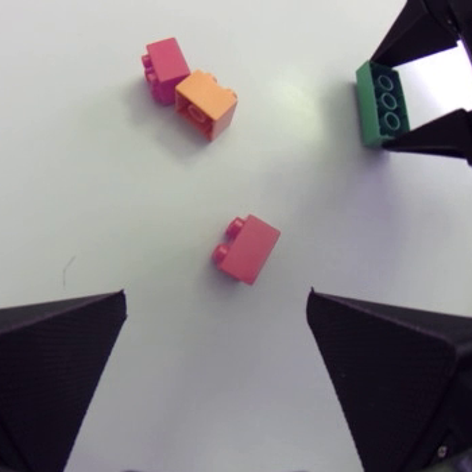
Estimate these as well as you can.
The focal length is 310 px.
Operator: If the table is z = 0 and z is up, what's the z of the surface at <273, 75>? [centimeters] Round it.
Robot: 0 cm
